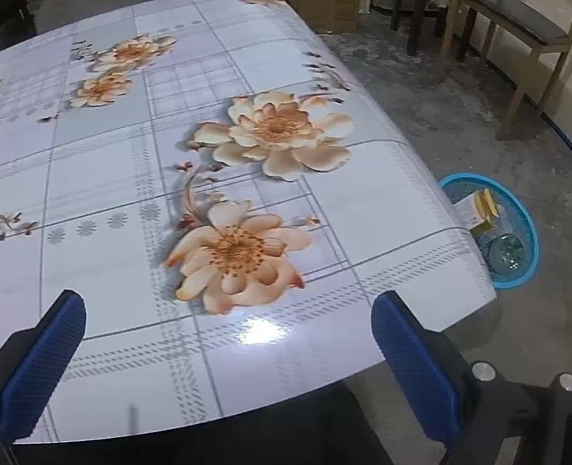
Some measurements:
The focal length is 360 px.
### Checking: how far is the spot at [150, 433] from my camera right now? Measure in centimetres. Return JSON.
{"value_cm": 16.2}

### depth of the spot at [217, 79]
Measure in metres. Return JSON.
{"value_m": 0.340}

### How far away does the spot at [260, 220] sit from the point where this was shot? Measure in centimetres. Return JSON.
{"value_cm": 24.1}

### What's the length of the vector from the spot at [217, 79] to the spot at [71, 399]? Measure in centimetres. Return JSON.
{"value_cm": 32.0}

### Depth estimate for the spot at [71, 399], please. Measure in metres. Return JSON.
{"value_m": 0.161}

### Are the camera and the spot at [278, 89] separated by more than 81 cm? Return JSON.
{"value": false}

